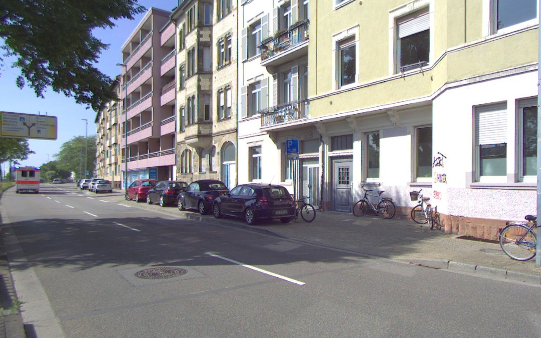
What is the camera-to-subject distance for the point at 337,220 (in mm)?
13351

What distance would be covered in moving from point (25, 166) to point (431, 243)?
40.5 m

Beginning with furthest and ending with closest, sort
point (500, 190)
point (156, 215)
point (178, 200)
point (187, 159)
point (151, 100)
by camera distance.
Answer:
point (151, 100), point (187, 159), point (178, 200), point (156, 215), point (500, 190)

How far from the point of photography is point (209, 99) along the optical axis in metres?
27.1

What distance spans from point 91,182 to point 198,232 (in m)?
38.0

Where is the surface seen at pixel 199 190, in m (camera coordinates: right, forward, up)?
(-3.15, 16.73, -0.92)

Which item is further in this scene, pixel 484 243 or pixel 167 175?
pixel 167 175

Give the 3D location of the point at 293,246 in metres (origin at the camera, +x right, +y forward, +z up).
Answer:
(0.57, 9.23, -1.84)

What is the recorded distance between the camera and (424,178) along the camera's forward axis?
13.6 meters

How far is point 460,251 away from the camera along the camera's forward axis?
8.02 meters

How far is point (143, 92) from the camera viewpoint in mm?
40632

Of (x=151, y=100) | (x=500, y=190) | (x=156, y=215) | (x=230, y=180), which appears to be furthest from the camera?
(x=151, y=100)

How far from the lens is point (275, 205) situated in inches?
513

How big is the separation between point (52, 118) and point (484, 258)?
39429 millimetres

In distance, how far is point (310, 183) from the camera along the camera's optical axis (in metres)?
18.6

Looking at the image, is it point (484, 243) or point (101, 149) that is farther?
point (101, 149)

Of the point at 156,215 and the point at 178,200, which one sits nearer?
the point at 156,215

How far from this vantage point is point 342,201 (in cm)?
1681

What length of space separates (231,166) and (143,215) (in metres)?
9.56

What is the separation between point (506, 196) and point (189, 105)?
2273 cm

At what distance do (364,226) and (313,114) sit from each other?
6645 mm

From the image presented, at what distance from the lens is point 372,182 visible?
15128 mm

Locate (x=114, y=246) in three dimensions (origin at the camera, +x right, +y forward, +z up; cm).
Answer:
(-359, 868, -170)
